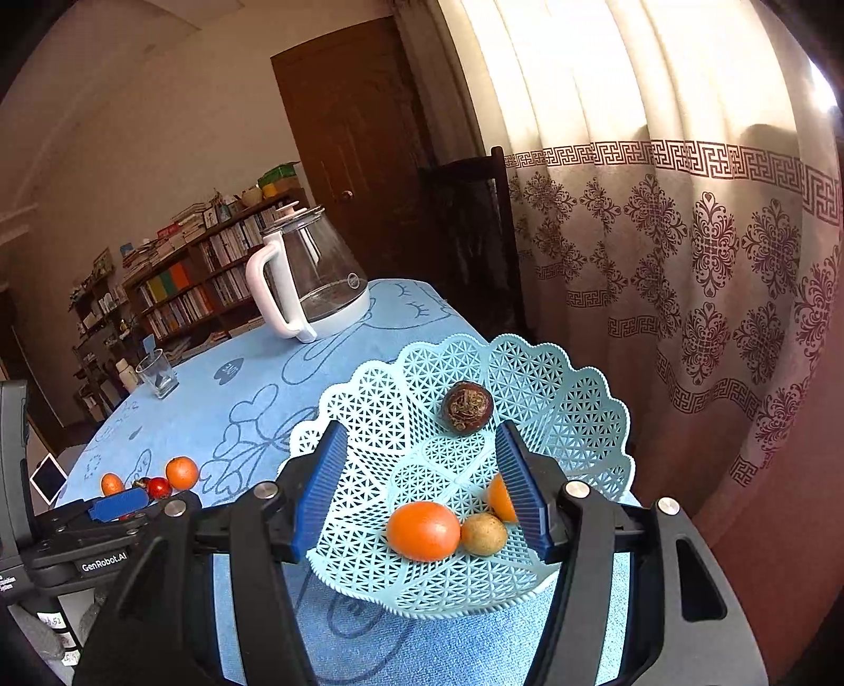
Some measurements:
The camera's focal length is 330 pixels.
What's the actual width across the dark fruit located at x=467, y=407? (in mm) approx. 39 mm
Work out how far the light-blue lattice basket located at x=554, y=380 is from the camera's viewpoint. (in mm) approx. 224 mm
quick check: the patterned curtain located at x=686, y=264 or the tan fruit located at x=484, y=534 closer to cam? the tan fruit
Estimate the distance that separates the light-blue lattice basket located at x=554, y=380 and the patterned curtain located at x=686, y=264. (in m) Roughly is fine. approx. 0.39 m
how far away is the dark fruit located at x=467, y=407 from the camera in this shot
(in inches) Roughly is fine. approx. 9 in
